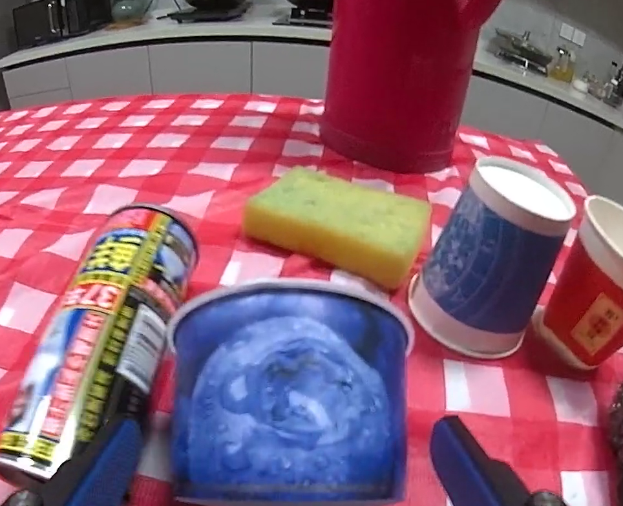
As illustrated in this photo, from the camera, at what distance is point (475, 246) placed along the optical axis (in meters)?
0.16

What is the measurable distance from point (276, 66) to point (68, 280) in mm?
1427

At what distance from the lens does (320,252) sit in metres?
0.22

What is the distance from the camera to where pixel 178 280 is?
6.29 inches

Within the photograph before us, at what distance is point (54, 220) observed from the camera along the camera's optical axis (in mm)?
242

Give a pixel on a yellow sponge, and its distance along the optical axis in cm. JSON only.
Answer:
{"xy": [338, 223], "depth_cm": 22.2}

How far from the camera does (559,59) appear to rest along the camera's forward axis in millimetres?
1541

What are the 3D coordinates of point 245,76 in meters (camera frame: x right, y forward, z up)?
(-0.245, 1.450, 0.711)

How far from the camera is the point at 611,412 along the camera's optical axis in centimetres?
15.1

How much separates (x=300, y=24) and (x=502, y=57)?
3.154ft

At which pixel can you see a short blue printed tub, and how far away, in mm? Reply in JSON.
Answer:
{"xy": [286, 388], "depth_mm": 85}

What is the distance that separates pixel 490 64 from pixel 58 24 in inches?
75.52

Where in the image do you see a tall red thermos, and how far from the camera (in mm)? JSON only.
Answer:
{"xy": [409, 20], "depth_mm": 255}

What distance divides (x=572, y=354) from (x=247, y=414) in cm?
19.4

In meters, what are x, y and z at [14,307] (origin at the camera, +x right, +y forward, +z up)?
(-0.170, 0.178, -0.025)

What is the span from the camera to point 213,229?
0.24m

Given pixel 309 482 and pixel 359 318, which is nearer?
pixel 309 482

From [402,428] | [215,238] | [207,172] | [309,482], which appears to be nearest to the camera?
[309,482]

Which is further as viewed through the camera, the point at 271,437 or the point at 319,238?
the point at 319,238

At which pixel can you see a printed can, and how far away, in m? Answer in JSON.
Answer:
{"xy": [99, 337], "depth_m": 0.116}

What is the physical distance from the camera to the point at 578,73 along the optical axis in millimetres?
1612
